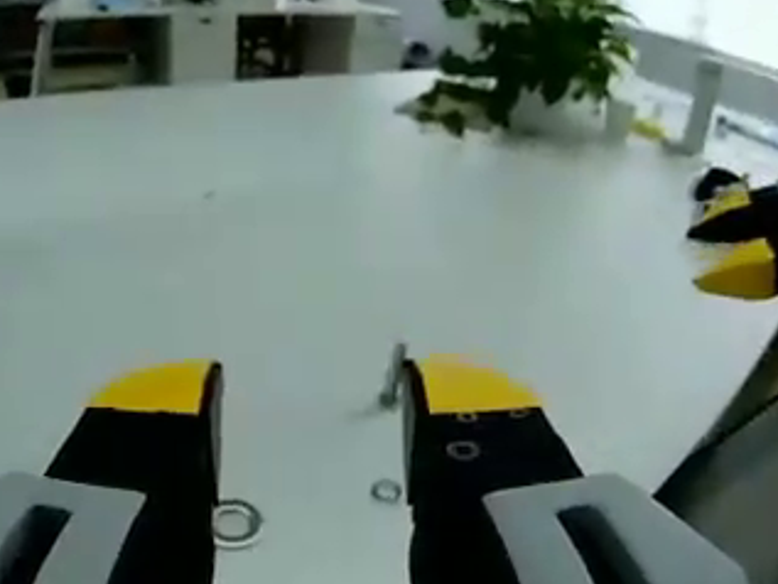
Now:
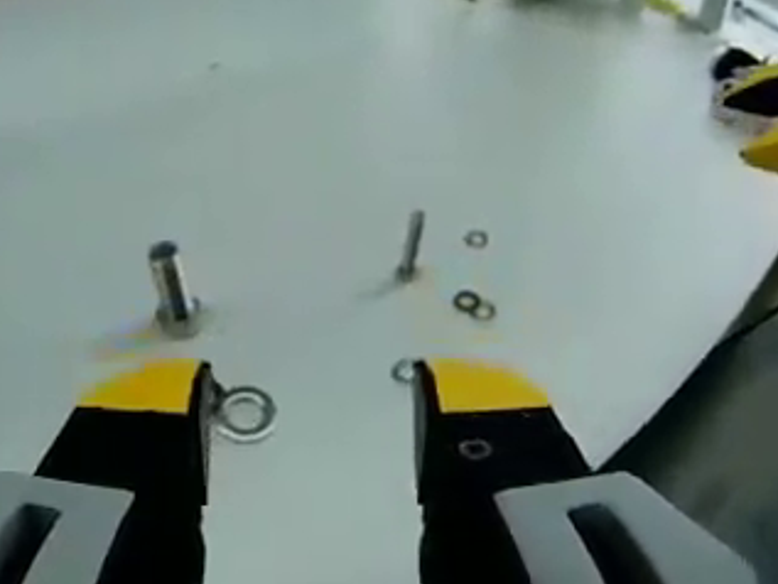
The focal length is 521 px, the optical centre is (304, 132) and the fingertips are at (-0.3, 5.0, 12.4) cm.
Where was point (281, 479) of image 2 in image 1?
[269, 580]
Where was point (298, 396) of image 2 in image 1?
[286, 506]
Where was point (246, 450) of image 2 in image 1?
[235, 553]
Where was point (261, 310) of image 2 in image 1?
[252, 428]
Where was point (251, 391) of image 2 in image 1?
[239, 503]
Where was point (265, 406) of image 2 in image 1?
[252, 517]
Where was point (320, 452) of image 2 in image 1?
[307, 558]
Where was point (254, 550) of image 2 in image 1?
out of view
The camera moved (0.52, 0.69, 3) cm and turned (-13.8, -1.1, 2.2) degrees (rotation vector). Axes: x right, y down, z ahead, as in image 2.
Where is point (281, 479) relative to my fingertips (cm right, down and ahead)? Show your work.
In image 1: (269, 580)
Lens distortion: too large to triangulate
Depth ≈ 23.2 cm
Right of the camera ≈ -1.2 cm
Down from the camera ≈ 18.5 cm
From the fingertips = (right, down, depth) − fingertips = (-1.2, 18.5, 23.2) − (-0.3, 5.0, 12.4) = (-0.9, 13.5, 10.8) cm
If I closed now, would that point be between the fingertips? no
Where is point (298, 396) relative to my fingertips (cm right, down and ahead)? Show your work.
In image 1: (286, 506)
Lens distortion: too large to triangulate
Depth ≈ 27.8 cm
Right of the camera ≈ -0.4 cm
Down from the camera ≈ 15.5 cm
From the fingertips = (right, down, depth) − fingertips = (-0.4, 15.5, 27.8) − (-0.3, 5.0, 12.4) = (-0.1, 10.5, 15.4) cm
If I closed now, would that point be between the fingertips? no
